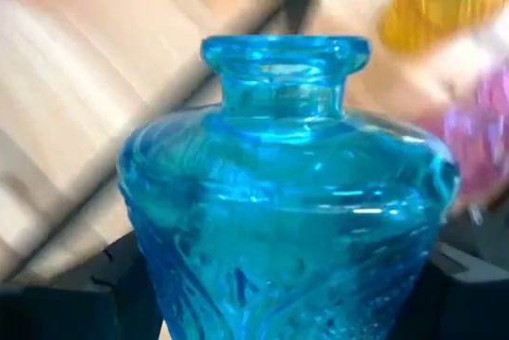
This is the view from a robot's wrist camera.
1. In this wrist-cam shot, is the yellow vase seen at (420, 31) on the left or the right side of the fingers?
Right
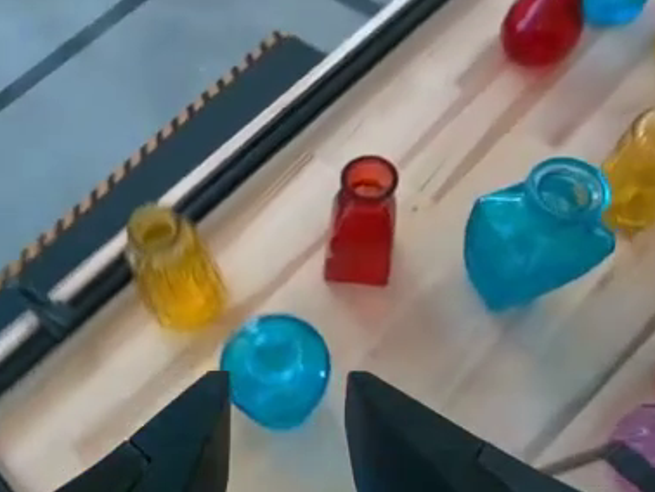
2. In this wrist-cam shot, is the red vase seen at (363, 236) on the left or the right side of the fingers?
Right
